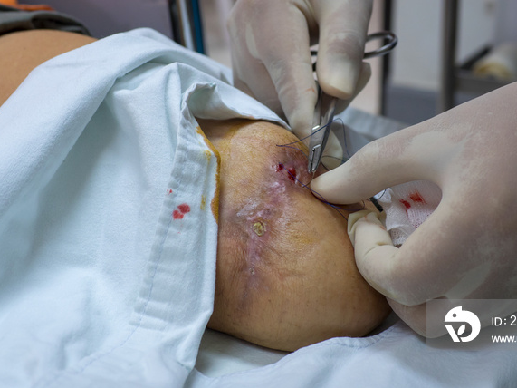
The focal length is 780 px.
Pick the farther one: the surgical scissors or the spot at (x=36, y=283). surgical scissors
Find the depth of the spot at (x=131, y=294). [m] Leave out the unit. 0.462
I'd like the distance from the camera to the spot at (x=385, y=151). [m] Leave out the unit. 0.459
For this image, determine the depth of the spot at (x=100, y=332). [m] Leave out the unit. 0.449
